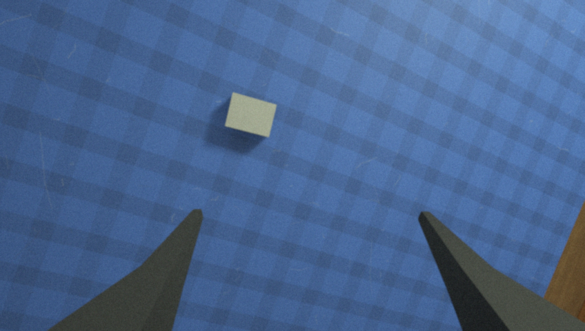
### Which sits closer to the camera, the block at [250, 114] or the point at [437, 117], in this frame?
block at [250, 114]

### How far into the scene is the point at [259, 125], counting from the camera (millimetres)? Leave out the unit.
178

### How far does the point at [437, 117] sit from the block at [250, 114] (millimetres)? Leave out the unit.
158

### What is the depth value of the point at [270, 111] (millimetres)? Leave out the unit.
179

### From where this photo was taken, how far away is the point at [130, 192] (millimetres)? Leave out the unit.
179

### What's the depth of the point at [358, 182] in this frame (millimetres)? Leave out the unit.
213

